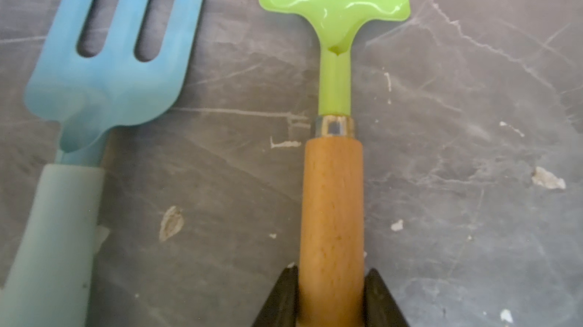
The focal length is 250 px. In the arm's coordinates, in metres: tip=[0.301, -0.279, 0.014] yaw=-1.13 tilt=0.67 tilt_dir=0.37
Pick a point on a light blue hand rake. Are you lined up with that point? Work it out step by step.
Light blue hand rake: at (98, 93)
Spot straight below the gripper: (325, 282)
Offset right in the picture ≈ -0.098 m
Offset up in the picture ≈ 0.073 m
Picture right, in the arm's axes = (cos(yaw), sin(yaw)) = (cos(-1.13), sin(-1.13)) = (0.427, -0.904)
Picture up, in the arm's axes = (-sin(yaw), cos(yaw)) = (0.904, 0.427)
Move = offset right × picture right + offset up × picture up = -0.098 × (0.427, -0.904) + 0.073 × (0.904, 0.427) = (0.024, 0.120) m
New position = tip + move = (0.301, -0.279) + (0.024, 0.120) = (0.325, -0.159) m
Distance to move = √(0.024² + 0.120²) = 0.122 m
Lined up (within 0.02 m)? 0.122 ≥ 0.02, so no
